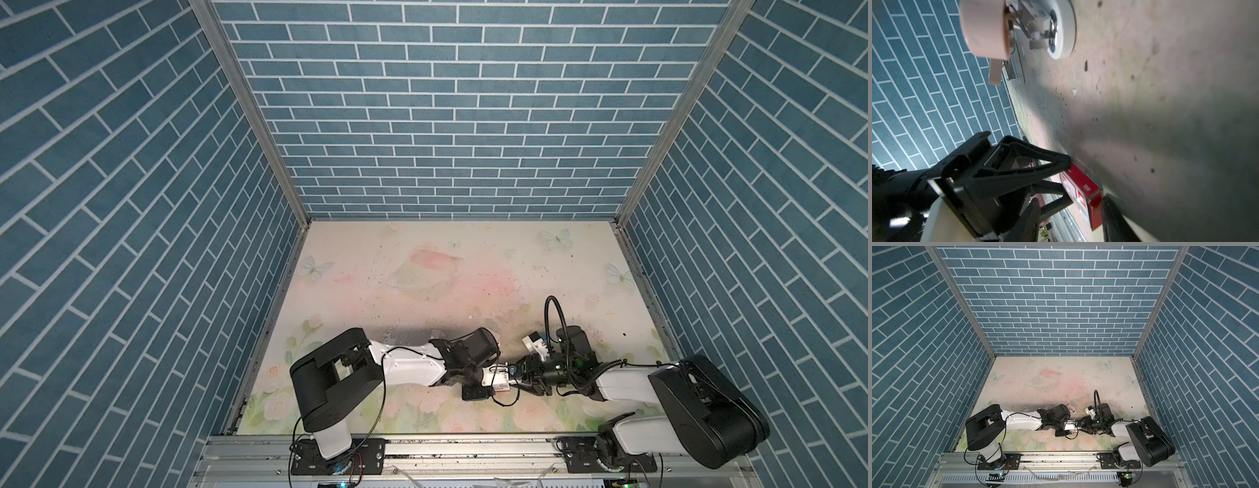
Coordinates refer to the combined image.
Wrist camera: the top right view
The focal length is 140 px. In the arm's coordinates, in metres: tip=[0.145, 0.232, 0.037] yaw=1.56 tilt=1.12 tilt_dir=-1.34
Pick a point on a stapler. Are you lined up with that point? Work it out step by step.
Stapler: pixel (1056, 33)
Spot straight below the gripper: (1095, 188)
Gap right in the image: about -0.041 m
Gap up in the image: about 0.089 m
Image right, in the arm's axes = (cos(yaw), sin(yaw)) = (cos(1.56), sin(1.56)) = (0.011, 1.000)
Image up, in the arm's axes = (-sin(yaw), cos(yaw)) = (-1.000, 0.011)
Move = gap right * image right + gap up * image up = -0.041 * (0.011, 1.000) + 0.089 * (-1.000, 0.011) = (-0.089, -0.040) m
Target = tip + move = (0.145, 0.232) + (-0.089, -0.040) = (0.056, 0.192) m
Distance to move = sqrt((-0.089)^2 + (-0.040)^2) = 0.098 m
Lined up (within 0.02 m)? 0.098 >= 0.02, so no
